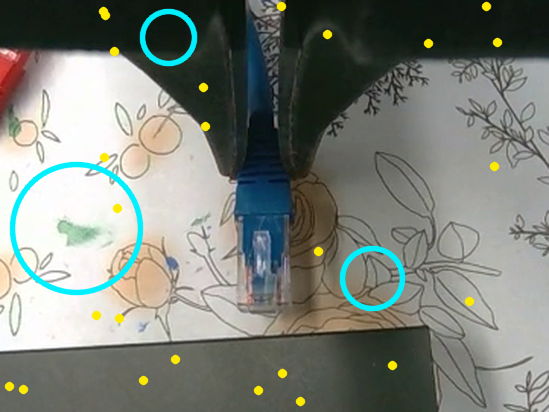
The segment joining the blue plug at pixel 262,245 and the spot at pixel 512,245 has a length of 5.8 centimetres.
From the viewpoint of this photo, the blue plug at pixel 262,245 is 13.3 centimetres away.
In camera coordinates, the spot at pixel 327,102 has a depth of 9.7 centimetres.
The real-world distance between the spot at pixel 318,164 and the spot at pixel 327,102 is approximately 5.7 centimetres.
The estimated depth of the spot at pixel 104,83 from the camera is 17.2 centimetres.
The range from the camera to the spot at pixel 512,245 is 13.9 centimetres.
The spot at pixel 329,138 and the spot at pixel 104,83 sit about 6.8 centimetres from each other.
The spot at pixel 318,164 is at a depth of 15.3 centimetres.
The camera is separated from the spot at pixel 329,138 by 15.5 centimetres.
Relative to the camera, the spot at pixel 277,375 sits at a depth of 11.6 centimetres.
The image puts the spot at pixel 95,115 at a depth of 17.0 centimetres.
